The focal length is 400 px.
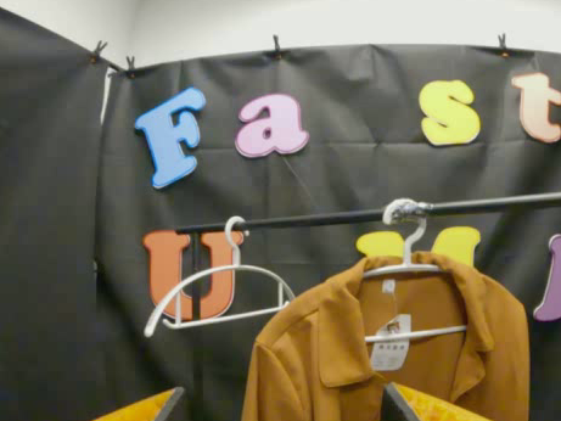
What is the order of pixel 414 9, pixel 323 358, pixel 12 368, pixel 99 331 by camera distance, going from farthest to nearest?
pixel 414 9 > pixel 99 331 > pixel 12 368 > pixel 323 358

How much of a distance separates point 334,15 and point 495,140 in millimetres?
1194

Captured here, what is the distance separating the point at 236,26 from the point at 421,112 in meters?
1.29

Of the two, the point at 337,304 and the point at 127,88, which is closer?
the point at 337,304

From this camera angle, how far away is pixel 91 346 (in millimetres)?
998

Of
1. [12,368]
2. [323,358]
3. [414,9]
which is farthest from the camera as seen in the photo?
[414,9]

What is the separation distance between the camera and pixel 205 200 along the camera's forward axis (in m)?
1.10

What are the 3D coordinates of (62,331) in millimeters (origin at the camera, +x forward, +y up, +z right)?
(919, -379, -611)

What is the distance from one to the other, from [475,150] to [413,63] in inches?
14.33

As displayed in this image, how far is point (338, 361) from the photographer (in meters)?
0.40

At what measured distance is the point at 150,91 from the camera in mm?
1237

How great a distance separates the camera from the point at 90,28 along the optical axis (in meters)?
1.64

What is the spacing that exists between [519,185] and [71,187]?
129.4 cm

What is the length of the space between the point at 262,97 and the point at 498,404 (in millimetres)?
1081

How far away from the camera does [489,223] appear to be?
0.89m

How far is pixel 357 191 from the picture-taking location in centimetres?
100.2

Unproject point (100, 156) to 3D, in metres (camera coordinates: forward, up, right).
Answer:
(1.169, 0.204, -0.589)

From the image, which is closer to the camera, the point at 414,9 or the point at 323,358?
the point at 323,358

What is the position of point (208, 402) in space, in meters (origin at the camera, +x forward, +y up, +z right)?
(0.981, -0.623, -0.209)

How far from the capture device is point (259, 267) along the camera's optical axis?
1.01 metres

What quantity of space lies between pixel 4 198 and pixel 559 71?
1.71m

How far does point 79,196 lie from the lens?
3.502 feet

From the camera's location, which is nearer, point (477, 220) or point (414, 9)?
point (477, 220)
